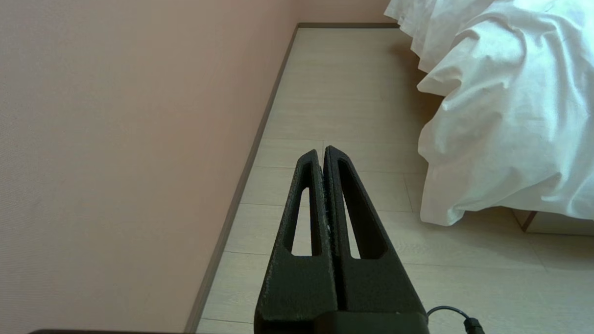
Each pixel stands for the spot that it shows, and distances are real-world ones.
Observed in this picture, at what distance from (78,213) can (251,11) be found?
98.9 centimetres

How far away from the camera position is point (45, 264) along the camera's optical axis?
0.331m

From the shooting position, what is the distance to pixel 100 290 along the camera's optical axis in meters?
0.416

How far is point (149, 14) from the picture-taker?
511 mm

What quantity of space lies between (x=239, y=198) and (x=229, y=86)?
35.9cm

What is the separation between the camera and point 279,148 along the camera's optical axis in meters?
1.301

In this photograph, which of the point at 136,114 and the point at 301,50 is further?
the point at 301,50

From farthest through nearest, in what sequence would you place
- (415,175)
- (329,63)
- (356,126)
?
(329,63) → (356,126) → (415,175)

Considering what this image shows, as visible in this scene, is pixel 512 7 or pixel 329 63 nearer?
pixel 512 7

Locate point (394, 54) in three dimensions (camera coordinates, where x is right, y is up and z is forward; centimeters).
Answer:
(65.1, 75.1, 214.2)

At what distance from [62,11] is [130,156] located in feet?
0.658

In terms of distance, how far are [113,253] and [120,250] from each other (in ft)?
0.057

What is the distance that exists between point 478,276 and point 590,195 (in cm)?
30.9

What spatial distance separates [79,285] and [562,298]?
3.280ft

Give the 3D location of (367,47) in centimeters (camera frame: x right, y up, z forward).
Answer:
(49.3, 84.4, 227.0)

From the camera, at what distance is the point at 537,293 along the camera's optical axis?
775 millimetres

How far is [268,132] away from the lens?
1.401 m

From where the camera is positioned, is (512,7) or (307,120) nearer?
(512,7)

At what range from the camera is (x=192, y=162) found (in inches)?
27.54

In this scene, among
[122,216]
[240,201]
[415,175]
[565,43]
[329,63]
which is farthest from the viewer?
[329,63]

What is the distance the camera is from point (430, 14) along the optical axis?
1157 mm

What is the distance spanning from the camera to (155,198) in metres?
0.550

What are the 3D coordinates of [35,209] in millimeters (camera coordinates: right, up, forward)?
(-265, -43, 318)
